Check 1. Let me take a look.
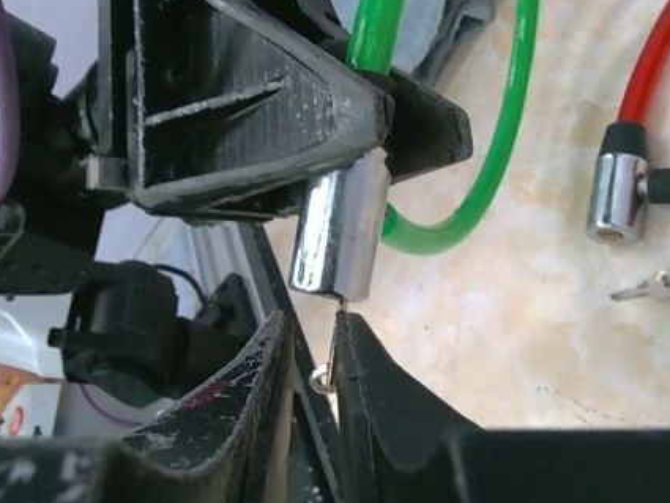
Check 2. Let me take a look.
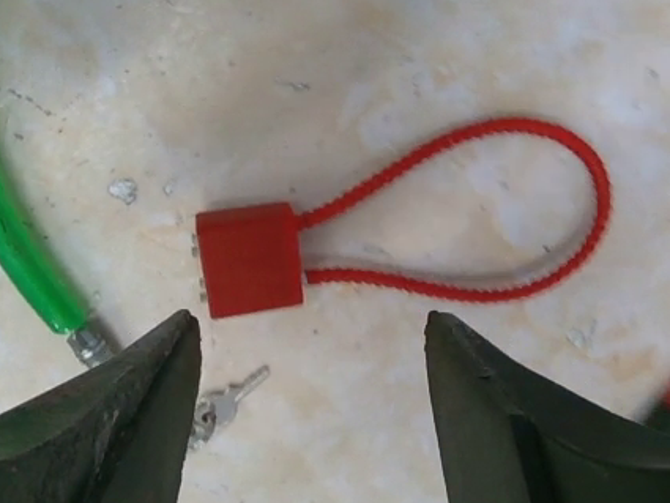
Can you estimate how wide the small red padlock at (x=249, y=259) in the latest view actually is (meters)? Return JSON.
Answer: {"result_m": 0.03}
